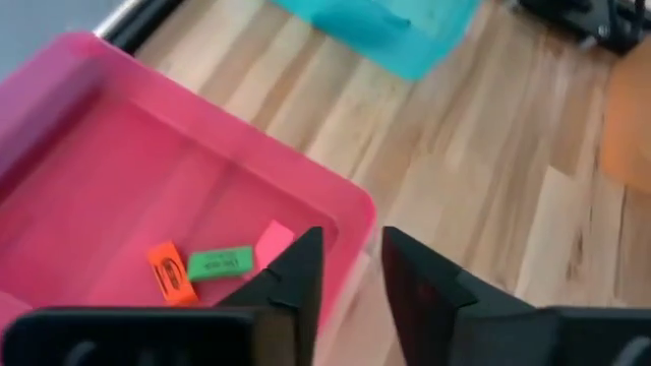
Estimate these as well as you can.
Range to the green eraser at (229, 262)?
About 25.0 centimetres

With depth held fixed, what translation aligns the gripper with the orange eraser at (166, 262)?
13.3 centimetres to the left; 8.4 centimetres down

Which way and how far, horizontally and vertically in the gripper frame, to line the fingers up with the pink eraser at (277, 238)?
5.2 centimetres to the left; 7.5 centimetres down

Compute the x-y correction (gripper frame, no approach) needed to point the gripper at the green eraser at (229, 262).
8.5 centimetres to the left; 8.5 centimetres down

